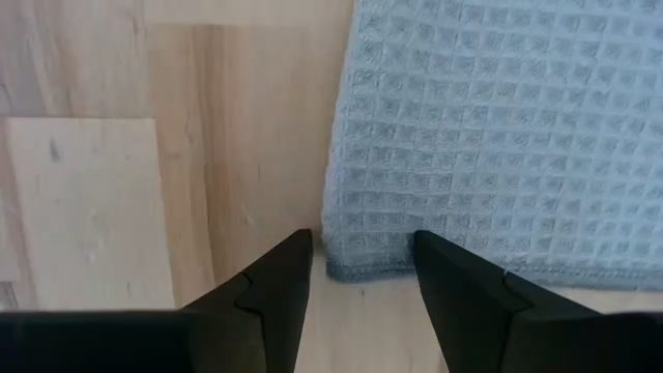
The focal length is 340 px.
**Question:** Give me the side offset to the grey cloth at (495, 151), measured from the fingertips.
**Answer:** 4.0 centimetres to the right

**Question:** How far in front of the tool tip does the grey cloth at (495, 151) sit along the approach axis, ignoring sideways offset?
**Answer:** 0.5 centimetres

